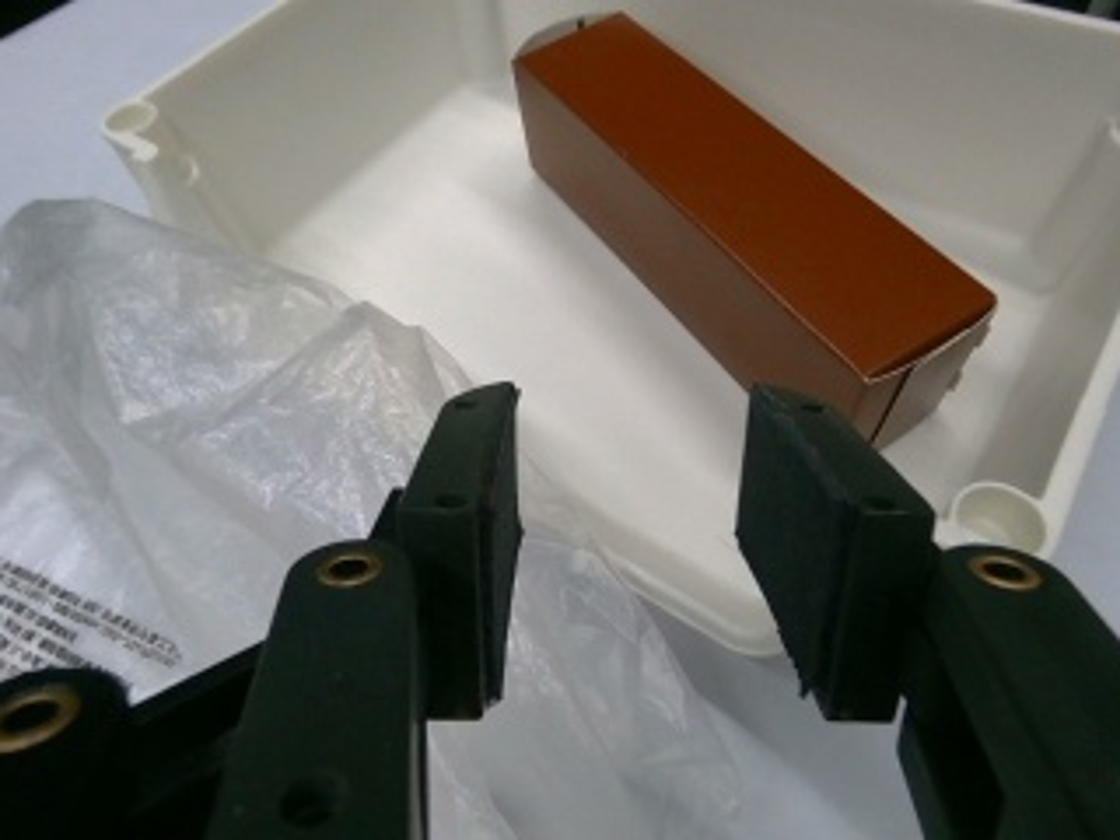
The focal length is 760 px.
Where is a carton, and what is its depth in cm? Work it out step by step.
Pixel: (736, 211)
Edges: (668, 307), (793, 143)
Size in pixels = sqrt((793 - 668)^2 + (307 - 143)^2) = 206 px
Real size: about 6.7 cm
Distance from the camera = focal length * real size / size in pixels = 760 * 6.7 / 206 = 24.7 cm
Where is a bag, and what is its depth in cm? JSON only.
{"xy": [124, 421], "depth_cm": 18.6}
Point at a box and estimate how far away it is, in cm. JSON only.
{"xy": [1111, 376], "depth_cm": 15.8}
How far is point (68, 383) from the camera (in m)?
0.202
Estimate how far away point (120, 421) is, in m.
0.187
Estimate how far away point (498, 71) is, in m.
0.365
